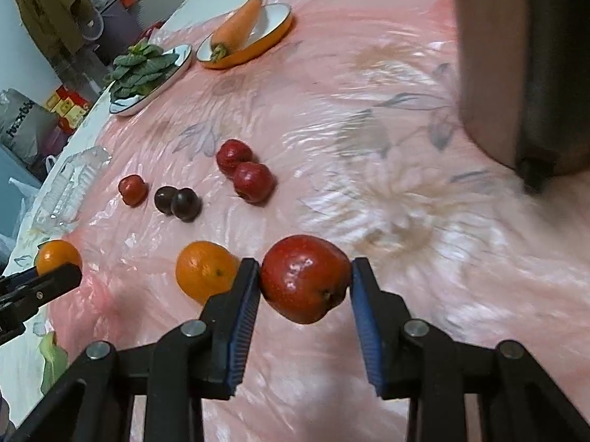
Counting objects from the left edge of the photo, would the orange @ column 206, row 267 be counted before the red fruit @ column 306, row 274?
yes
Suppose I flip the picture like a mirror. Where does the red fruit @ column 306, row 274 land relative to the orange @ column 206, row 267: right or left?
left
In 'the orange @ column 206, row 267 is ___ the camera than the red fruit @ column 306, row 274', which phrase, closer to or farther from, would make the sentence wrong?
closer to
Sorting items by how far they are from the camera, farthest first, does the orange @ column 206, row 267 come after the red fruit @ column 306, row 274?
no
